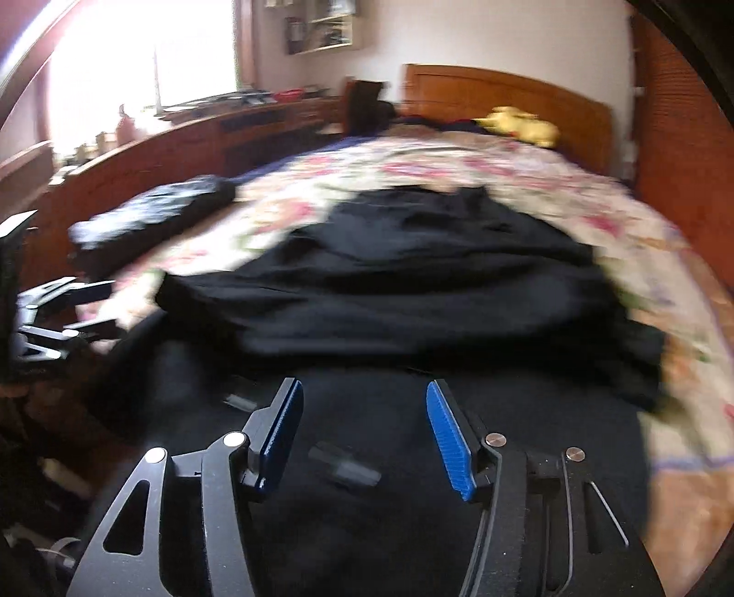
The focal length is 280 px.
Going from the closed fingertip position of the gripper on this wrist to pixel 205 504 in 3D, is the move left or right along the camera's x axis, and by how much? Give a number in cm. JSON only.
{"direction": "left", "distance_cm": 3.7}

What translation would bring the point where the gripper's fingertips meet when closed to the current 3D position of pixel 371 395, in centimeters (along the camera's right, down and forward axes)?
(0.4, 2.2, 6.5)

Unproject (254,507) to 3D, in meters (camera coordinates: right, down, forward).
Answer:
(-0.065, 0.115, 0.129)

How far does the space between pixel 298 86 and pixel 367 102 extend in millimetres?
1018

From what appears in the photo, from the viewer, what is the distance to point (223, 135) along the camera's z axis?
40.21 inches

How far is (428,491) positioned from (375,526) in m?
0.036

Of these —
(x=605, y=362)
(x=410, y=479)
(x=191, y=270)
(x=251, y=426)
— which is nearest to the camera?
(x=251, y=426)

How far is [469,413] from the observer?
0.289 feet

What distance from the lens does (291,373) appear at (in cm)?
20.8

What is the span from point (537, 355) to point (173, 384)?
31.2 cm

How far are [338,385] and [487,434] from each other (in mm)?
137

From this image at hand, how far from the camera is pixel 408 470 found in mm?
149

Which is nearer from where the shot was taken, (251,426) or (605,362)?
(251,426)

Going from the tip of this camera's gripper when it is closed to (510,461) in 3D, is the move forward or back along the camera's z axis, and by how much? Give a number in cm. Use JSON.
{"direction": "back", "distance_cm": 6.8}

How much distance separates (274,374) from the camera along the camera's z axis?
20.9cm

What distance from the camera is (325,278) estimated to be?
0.287 m

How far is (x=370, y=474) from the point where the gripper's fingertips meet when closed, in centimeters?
6.1

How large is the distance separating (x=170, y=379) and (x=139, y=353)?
0.047 m

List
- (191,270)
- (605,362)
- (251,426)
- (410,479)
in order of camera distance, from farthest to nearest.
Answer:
(191,270) → (605,362) → (410,479) → (251,426)

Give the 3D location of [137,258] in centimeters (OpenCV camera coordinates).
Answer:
(-40.5, -9.7, 38.0)

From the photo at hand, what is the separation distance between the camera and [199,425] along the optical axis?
0.170 meters

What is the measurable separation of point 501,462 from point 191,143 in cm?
137.0

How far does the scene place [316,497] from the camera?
0.136 m

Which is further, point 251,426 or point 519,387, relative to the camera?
point 519,387

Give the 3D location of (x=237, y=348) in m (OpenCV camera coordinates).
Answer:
(-0.106, 0.030, 0.218)

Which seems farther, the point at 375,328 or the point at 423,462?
the point at 375,328

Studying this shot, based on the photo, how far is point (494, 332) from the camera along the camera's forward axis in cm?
21.5
